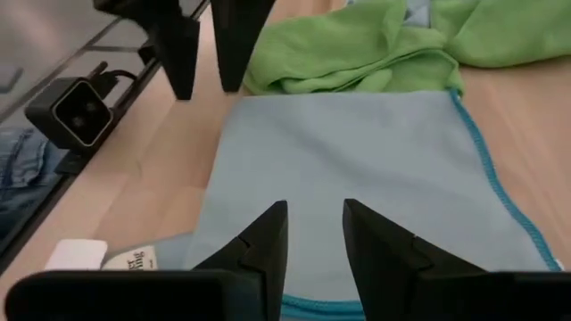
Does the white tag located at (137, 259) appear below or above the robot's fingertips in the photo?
The white tag located at (137, 259) appears below the robot's fingertips in the photo.
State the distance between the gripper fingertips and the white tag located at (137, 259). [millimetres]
117 millimetres away.
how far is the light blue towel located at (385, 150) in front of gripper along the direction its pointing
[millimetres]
Roughly 117 millimetres ahead of the tips.
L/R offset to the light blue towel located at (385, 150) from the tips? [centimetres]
About 7 centimetres to the right, I think.
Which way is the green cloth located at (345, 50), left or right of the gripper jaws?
Right, as far as I can tell.
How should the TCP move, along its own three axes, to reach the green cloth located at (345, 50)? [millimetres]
Shift 47 millimetres to the right, 60 millimetres up and 207 millimetres forward.
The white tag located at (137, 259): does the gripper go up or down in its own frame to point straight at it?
In the gripper frame, the vertical direction toward the white tag located at (137, 259) is down.
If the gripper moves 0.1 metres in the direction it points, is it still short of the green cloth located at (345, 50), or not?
yes
